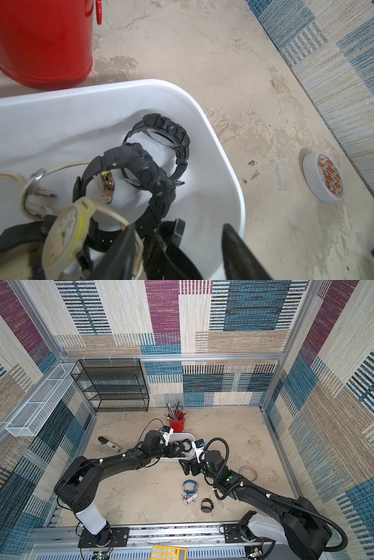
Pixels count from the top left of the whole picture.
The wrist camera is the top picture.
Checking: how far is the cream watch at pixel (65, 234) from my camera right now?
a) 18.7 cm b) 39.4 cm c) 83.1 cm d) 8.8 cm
d
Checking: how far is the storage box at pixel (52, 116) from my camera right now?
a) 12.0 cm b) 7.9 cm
a
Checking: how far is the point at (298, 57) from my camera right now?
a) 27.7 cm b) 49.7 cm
b
